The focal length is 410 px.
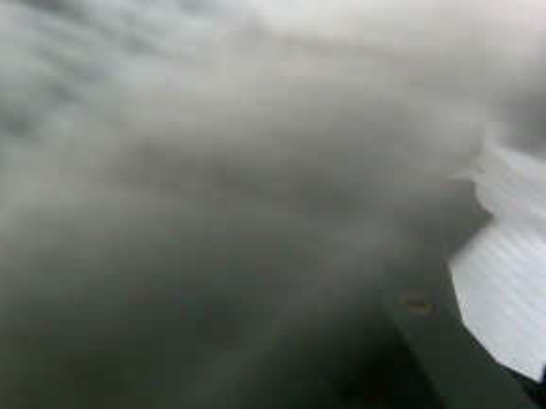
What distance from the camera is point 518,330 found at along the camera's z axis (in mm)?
163

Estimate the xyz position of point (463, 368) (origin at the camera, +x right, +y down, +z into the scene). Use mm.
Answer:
(26, 22, 57)

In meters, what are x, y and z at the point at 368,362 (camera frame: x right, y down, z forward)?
(0.015, 0.025, 0.067)

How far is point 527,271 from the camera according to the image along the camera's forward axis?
18.2 cm

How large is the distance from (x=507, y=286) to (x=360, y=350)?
5.37 inches

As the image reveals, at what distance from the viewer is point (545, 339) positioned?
161 mm

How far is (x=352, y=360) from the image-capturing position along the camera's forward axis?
6.7 centimetres

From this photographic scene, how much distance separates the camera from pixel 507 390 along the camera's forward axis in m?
0.052

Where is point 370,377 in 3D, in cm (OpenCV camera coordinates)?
(1.5, 2.8, 6.6)

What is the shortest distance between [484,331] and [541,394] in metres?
0.113

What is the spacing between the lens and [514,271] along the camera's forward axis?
0.181 meters

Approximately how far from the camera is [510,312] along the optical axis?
0.167 m

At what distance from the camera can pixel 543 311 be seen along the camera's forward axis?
0.170 metres

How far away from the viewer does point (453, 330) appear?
66 millimetres
